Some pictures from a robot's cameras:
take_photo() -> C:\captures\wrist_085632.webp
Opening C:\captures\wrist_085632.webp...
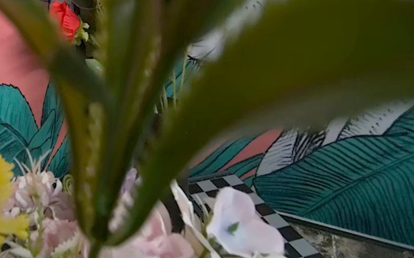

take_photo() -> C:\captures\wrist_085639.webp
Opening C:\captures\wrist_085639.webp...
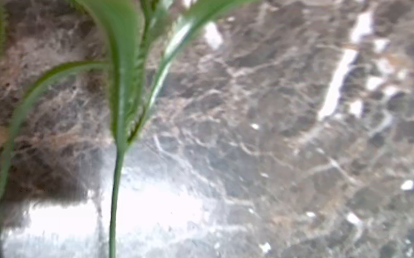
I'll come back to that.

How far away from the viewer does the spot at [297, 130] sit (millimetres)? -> 149 millimeters
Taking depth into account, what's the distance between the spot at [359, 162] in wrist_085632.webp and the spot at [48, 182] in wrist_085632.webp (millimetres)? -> 624 millimeters
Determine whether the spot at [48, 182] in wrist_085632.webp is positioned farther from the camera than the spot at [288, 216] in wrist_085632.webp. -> No
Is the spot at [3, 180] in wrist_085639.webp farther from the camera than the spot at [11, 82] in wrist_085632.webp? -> No
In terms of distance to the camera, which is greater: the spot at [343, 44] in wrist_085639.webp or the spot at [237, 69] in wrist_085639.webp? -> The spot at [343, 44] in wrist_085639.webp
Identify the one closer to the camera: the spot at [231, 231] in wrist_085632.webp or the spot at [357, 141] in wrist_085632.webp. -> The spot at [231, 231] in wrist_085632.webp
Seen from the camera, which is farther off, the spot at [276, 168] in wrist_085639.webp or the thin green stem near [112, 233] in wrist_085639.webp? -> The spot at [276, 168] in wrist_085639.webp
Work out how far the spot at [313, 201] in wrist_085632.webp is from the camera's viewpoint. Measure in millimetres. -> 771 millimeters
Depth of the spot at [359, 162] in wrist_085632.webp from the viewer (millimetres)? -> 722 millimeters
